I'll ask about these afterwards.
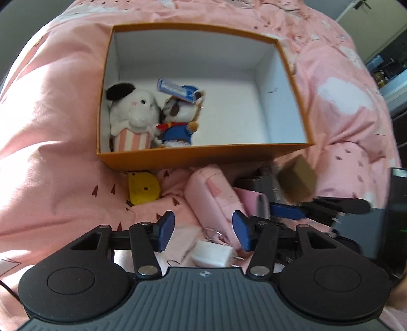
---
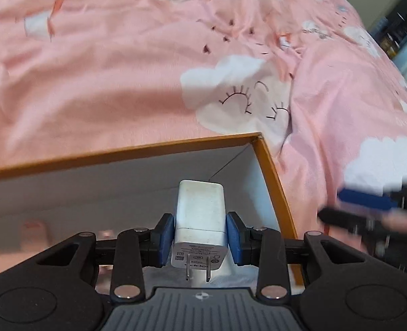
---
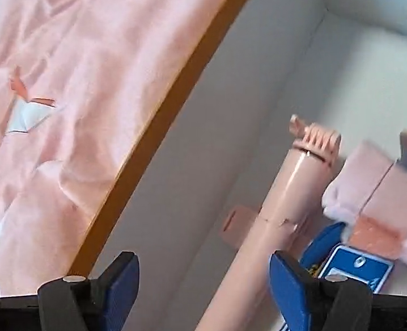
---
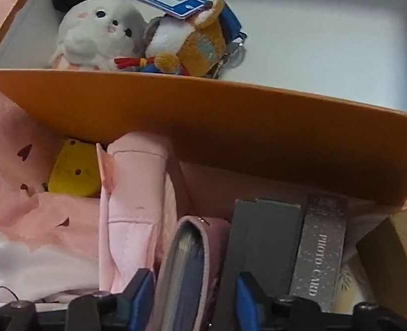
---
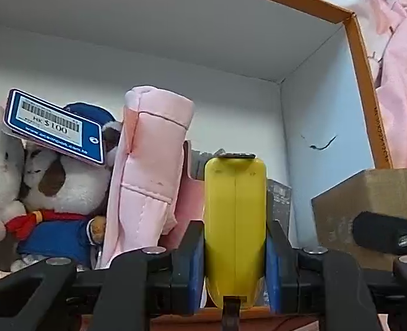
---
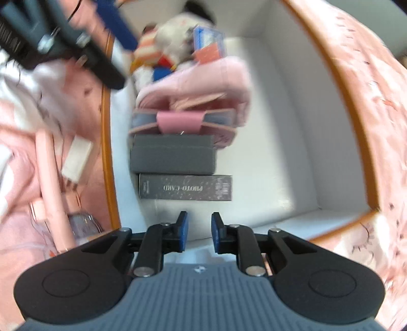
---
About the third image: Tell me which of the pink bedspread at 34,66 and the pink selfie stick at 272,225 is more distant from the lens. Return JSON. {"estimate": "pink bedspread"}
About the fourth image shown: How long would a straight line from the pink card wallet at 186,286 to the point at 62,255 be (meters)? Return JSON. {"estimate_m": 0.130}
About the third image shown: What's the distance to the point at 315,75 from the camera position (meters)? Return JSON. {"estimate_m": 0.296}
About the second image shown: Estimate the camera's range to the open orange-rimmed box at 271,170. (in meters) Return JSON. {"estimate_m": 0.170}
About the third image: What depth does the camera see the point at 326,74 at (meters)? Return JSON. {"estimate_m": 0.293}
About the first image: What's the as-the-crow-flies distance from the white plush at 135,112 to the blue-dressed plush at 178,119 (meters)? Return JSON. {"estimate_m": 0.065}
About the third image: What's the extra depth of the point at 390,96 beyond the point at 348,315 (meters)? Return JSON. {"estimate_m": 0.183}
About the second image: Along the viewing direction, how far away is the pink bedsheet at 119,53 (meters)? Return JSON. {"estimate_m": 0.265}
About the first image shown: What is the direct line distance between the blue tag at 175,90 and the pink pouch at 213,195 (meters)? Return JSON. {"estimate_m": 0.158}
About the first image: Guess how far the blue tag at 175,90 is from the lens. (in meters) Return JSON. {"estimate_m": 0.256}
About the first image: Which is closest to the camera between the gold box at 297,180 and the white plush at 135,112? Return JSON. {"estimate": "white plush"}
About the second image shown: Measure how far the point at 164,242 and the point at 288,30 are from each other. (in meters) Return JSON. {"estimate_m": 0.588}
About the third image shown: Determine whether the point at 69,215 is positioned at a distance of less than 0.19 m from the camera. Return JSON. {"estimate": false}
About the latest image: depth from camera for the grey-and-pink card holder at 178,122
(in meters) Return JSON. {"estimate_m": 0.174}
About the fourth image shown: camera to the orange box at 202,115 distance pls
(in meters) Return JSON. {"estimate_m": 0.200}
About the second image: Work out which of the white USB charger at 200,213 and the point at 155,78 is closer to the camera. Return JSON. {"estimate": "white USB charger at 200,213"}
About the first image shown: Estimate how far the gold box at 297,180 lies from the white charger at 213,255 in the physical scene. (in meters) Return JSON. {"estimate_m": 0.180}
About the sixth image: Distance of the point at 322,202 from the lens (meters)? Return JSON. {"estimate_m": 0.235}
